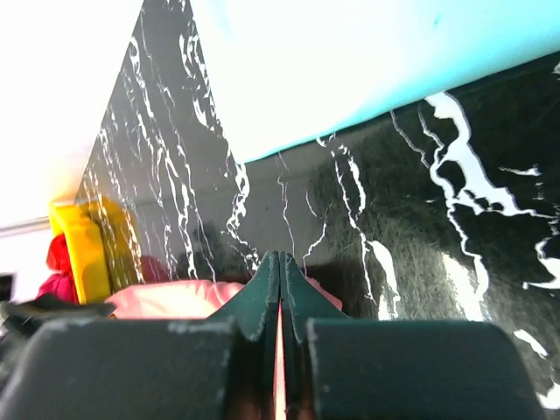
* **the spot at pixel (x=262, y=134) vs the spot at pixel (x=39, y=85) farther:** The spot at pixel (x=39, y=85)
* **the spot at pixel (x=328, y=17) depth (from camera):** 149 millimetres
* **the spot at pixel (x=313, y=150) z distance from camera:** 191 millimetres
